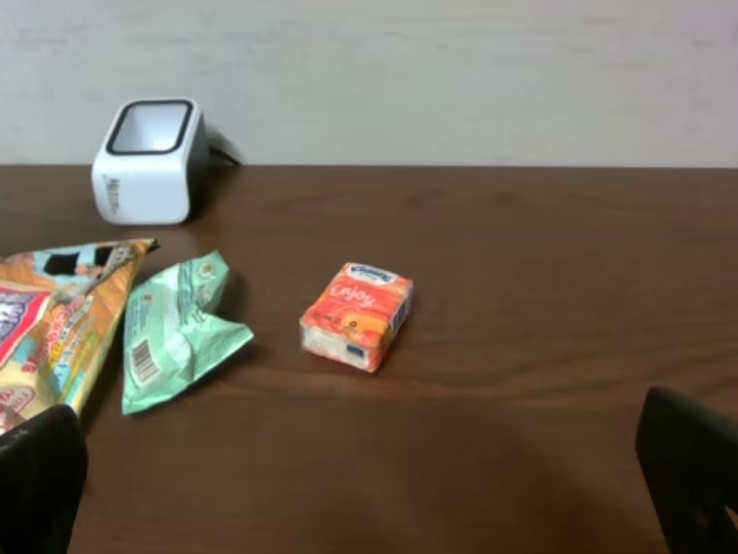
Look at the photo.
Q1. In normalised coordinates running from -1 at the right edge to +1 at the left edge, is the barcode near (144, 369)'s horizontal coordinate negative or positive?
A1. positive

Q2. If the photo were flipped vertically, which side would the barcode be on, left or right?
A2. left

